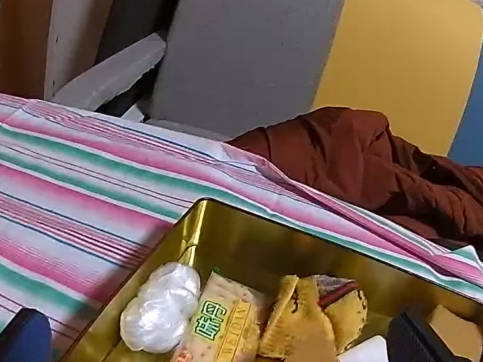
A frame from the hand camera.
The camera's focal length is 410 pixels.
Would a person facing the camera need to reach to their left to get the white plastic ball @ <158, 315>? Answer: no
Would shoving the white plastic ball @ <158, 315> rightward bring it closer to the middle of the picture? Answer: yes
